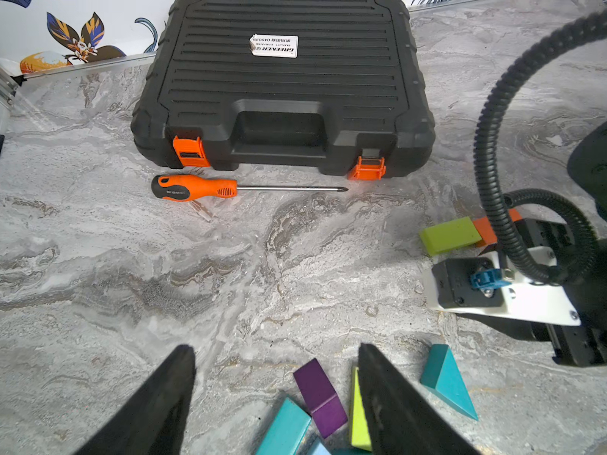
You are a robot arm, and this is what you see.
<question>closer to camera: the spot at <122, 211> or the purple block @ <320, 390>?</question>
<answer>The purple block @ <320, 390>.</answer>
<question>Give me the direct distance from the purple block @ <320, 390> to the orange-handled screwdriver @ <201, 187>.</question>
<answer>9.9 inches.</answer>
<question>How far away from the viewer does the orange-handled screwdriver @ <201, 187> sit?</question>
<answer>12.4 inches.</answer>
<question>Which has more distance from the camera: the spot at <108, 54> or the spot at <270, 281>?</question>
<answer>The spot at <108, 54>.</answer>
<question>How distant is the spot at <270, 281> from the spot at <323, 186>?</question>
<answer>5.6 inches.</answer>
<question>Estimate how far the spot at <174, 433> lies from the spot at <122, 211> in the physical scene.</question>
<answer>12.9 inches.</answer>
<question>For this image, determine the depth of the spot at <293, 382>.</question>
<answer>10.7 inches.</answer>
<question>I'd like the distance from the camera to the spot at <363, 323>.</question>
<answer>11.7 inches.</answer>
